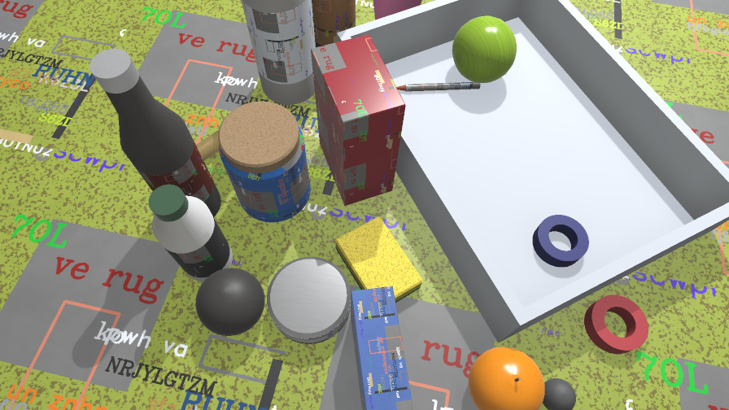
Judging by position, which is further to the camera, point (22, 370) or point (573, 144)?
point (573, 144)

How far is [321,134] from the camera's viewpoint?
581 mm

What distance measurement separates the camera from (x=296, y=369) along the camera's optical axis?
1.630ft

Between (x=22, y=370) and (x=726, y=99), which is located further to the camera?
(x=726, y=99)

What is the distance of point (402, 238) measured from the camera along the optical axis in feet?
1.856

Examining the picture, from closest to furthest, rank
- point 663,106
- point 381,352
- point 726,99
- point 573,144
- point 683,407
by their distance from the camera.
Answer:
point 381,352 → point 683,407 → point 663,106 → point 573,144 → point 726,99

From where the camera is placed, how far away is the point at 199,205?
0.457 meters

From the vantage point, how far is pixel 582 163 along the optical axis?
615 mm

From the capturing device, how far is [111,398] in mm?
480

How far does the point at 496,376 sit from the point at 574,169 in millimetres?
297

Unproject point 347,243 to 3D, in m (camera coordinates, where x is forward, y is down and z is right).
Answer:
(0.535, 0.042, -0.019)

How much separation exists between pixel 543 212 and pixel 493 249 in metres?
0.081

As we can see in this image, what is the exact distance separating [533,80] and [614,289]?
29.7 cm

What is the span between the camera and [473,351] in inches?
20.07

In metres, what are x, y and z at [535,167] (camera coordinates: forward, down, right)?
(0.611, -0.046, 0.212)

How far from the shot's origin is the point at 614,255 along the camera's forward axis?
559 millimetres

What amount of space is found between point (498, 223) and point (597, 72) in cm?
24.5
